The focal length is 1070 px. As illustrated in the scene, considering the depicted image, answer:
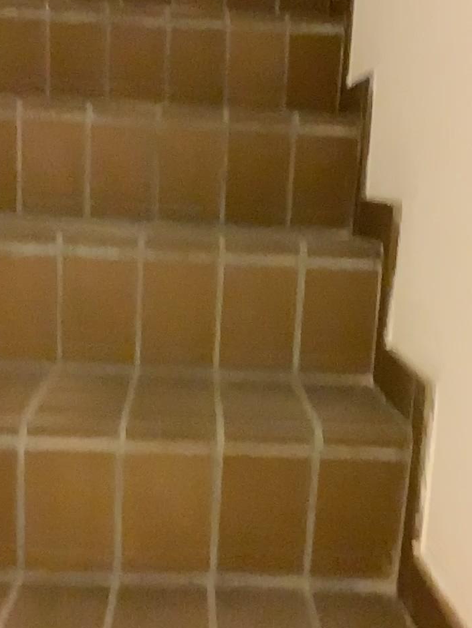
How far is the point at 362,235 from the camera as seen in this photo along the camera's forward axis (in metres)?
1.44

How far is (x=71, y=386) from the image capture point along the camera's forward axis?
124cm

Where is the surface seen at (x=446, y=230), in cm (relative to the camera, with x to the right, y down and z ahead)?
(22, -9, 111)

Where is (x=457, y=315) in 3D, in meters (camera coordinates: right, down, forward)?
(0.22, 0.00, 1.04)

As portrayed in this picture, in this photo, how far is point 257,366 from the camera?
1404 mm

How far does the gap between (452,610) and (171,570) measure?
1.09 feet

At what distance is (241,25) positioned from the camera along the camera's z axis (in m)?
1.97

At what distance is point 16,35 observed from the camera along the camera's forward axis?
1915mm

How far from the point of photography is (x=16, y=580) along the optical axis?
1127 mm

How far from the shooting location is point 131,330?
1.41 meters

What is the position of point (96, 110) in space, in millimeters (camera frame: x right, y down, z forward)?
(-221, -323, 1695)

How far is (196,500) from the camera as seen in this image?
1165 mm

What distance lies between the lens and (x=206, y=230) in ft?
5.00
